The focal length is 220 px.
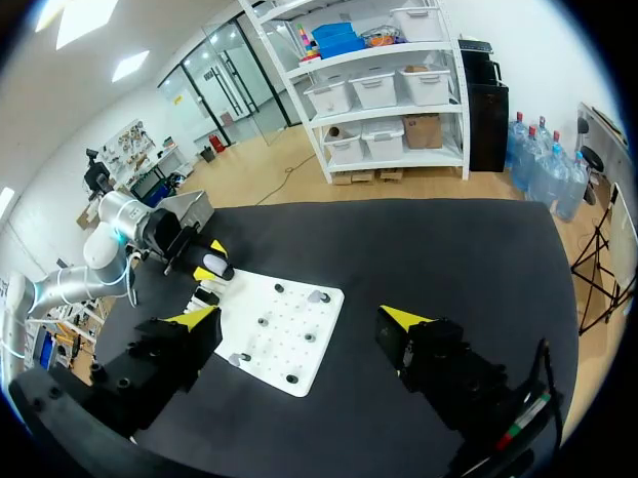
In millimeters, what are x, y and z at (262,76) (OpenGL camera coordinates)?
(-880, 2629, -2690)

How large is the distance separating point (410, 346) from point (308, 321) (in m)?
0.229

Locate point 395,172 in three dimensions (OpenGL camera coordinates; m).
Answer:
(0.591, 0.503, -1.540)

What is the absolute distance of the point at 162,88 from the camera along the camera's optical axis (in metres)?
2.836

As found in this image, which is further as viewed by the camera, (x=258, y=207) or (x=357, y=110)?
(x=357, y=110)

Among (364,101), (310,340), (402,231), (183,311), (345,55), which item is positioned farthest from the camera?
(364,101)

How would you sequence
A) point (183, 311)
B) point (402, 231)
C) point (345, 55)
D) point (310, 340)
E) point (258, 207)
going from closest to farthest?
point (310, 340) → point (402, 231) → point (183, 311) → point (258, 207) → point (345, 55)

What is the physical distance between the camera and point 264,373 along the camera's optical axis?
244mm

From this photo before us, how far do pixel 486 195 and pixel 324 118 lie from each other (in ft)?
4.174

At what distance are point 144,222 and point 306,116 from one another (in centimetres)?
139.1

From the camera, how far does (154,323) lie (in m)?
0.060

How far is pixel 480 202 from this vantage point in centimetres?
30.7

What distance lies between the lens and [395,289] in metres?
0.277

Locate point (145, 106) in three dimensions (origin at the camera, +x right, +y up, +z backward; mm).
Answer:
(-3456, 2679, -2660)

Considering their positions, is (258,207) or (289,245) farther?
(258,207)

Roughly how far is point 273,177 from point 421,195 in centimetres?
156.4

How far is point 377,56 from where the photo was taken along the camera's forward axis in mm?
1209

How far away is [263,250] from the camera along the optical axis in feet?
1.373

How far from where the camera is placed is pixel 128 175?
2717 mm

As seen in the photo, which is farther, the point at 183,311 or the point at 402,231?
the point at 183,311

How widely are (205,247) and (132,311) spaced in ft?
1.254

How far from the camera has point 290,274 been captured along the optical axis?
1.171 ft

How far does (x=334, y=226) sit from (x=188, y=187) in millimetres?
3888
